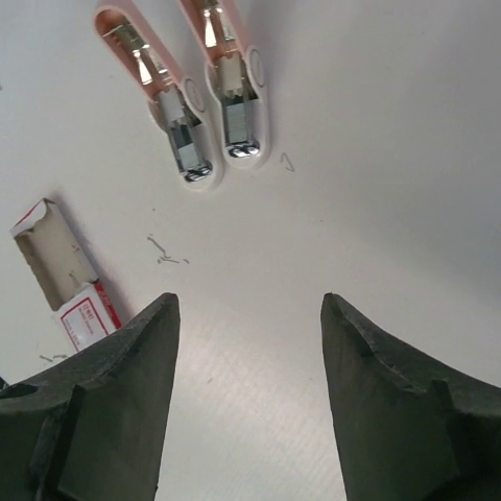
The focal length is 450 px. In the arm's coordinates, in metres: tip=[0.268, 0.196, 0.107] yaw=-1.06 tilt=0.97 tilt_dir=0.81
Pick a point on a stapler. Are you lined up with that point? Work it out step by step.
Stapler: at (187, 135)
Where the gripper would land if it went straight down: (325, 285)
Gap right in the picture ~ -0.077 m
Gap up in the picture ~ 0.086 m
Picture right, in the arm's axes = (cos(yaw), sin(yaw)) = (cos(-1.06), sin(-1.06)) = (0.489, -0.872)
Picture up, in the arm's axes = (-sin(yaw), cos(yaw)) = (0.872, 0.489)
Move = gap right * picture right + gap up * picture up = -0.077 * (0.489, -0.872) + 0.086 * (0.872, 0.489) = (0.037, 0.109) m
Goal = tip + move = (0.268, 0.196) + (0.037, 0.109) = (0.305, 0.305) m
Length of the move = sqrt(0.037**2 + 0.109**2) = 0.115 m
Lined up (within 0.02 m)? 0.115 >= 0.02, so no
